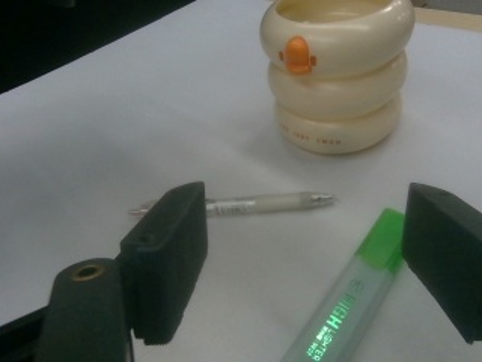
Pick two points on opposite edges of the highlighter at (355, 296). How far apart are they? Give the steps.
True size ≈ 2.4 cm
Edges: (335, 282), (376, 310)
Apparent size = √((376 - 335)² + (310 - 282)²) = 50 px
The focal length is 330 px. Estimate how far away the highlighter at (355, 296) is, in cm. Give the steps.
Depth = focal length × true size / apparent size = 330 × 2.4 / 50 = 15.8 cm
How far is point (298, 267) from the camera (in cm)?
19.6
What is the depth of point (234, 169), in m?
0.262
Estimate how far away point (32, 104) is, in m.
0.388
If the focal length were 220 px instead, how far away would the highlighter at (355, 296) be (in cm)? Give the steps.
Depth = focal length × true size / apparent size = 220 × 2.4 / 50 = 10.6 cm
